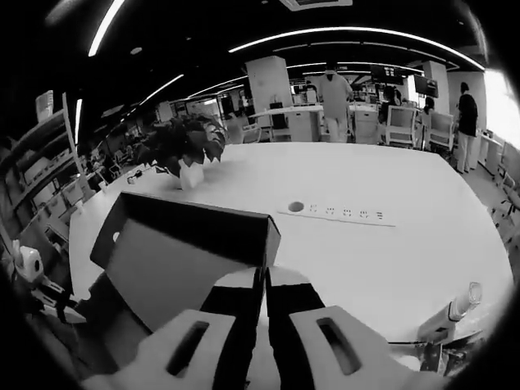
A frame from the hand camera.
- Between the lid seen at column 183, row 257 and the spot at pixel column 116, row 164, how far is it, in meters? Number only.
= 5.41
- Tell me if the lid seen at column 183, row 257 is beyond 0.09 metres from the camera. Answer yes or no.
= yes
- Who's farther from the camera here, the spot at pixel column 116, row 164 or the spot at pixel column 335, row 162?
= spot at pixel column 116, row 164
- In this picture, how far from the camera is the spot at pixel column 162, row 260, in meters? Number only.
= 0.18
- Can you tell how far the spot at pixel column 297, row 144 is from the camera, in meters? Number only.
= 0.90
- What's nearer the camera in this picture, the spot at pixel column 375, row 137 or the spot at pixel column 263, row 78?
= spot at pixel column 375, row 137
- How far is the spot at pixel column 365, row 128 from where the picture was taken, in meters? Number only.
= 2.15
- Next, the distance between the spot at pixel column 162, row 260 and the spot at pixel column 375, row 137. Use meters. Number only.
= 2.88
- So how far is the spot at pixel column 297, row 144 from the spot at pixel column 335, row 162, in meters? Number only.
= 0.32
